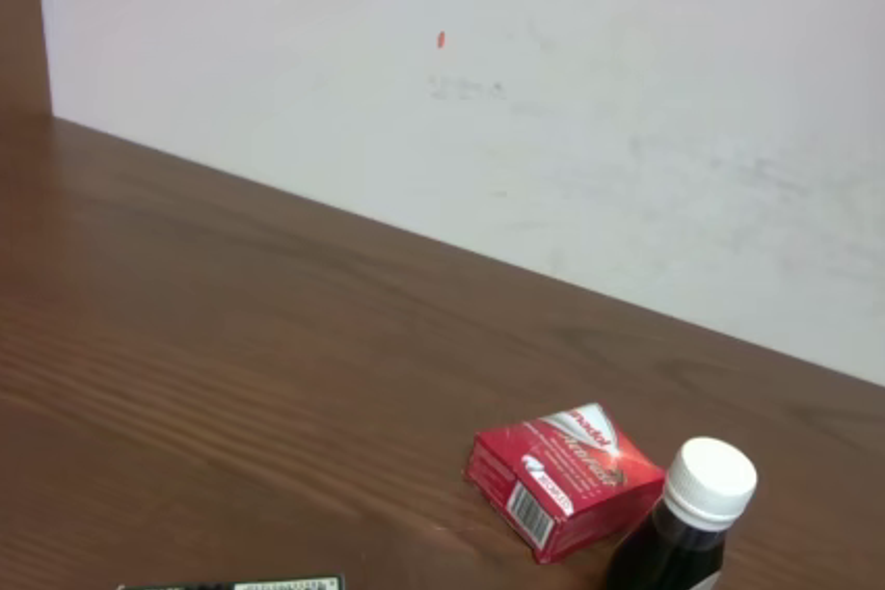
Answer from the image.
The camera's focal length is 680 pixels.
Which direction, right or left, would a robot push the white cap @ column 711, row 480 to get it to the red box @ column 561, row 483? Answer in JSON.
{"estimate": "left"}
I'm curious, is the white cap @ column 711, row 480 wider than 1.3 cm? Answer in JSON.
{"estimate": true}
